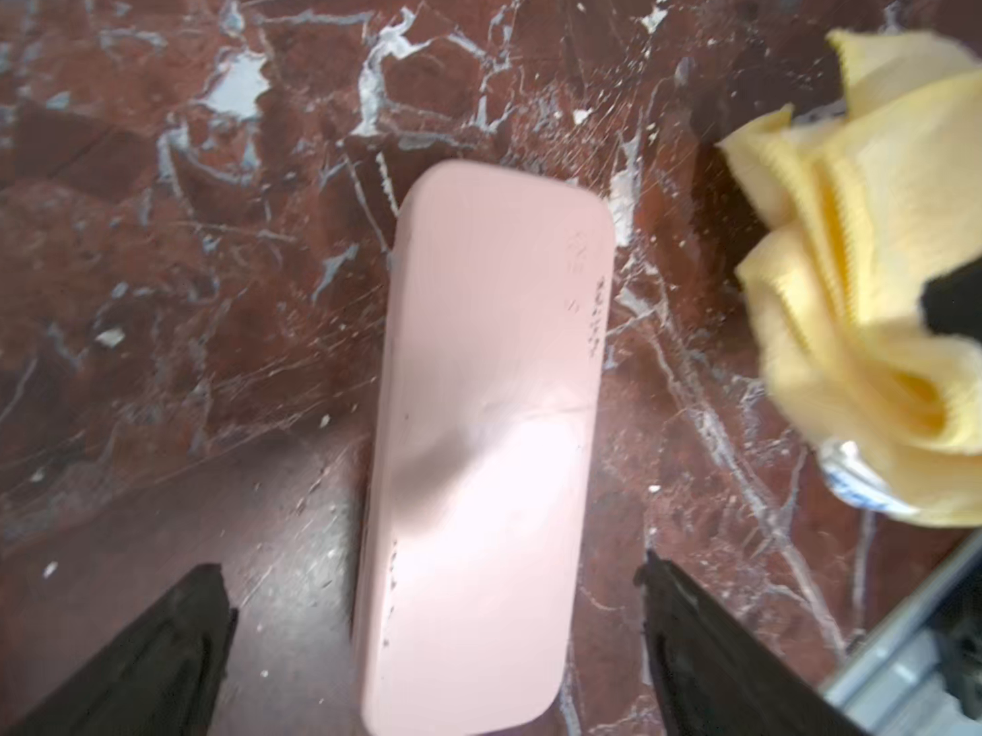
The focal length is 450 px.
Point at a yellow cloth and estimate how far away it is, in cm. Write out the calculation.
Location: (886, 192)
Opposite edges: (901, 34), (901, 500)
Size in pixels = 500 - 34 = 466 px
Physical size: about 13.7 cm
Depth = focal length * physical size / size in pixels = 450 * 13.7 / 466 = 13.2 cm
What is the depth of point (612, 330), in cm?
18.2
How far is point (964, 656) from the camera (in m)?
0.250
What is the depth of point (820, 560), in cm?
22.6
